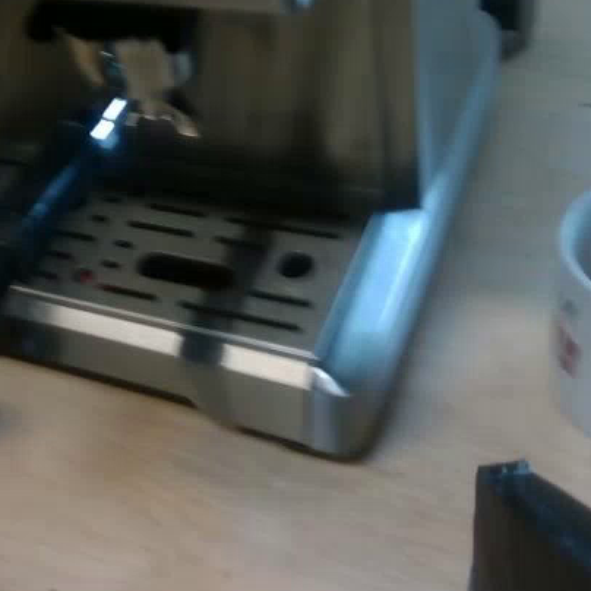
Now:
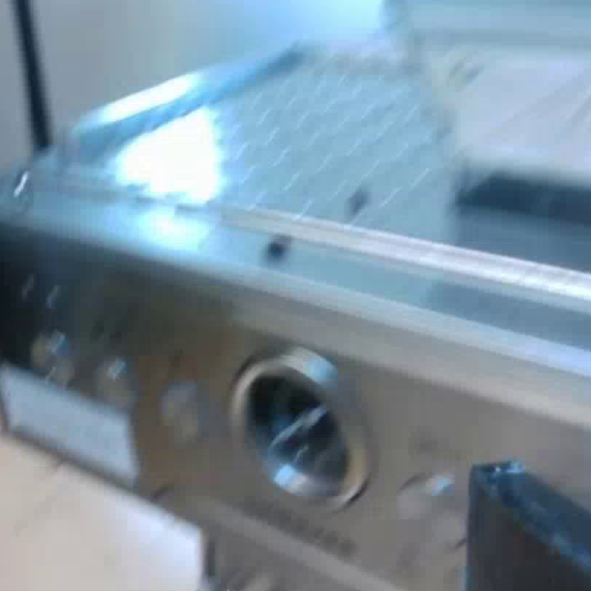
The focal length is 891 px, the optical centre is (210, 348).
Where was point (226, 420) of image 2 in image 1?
out of view
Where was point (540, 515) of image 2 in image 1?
on the gripper
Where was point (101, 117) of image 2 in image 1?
out of view
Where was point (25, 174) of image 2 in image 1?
out of view
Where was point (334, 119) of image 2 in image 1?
out of view
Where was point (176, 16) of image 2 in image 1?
out of view
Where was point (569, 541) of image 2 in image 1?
on the gripper
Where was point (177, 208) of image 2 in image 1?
out of view
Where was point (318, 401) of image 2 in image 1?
out of view
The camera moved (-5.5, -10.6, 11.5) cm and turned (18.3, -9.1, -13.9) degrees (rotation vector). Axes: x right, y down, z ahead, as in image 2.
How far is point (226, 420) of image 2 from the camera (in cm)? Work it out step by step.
Same point in image 1: out of view, so can't triangulate
Depth ≈ 25.7 cm
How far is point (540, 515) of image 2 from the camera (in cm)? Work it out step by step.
Same point in image 1: it moves with the camera, so can't triangulate
Depth ≈ 9.5 cm
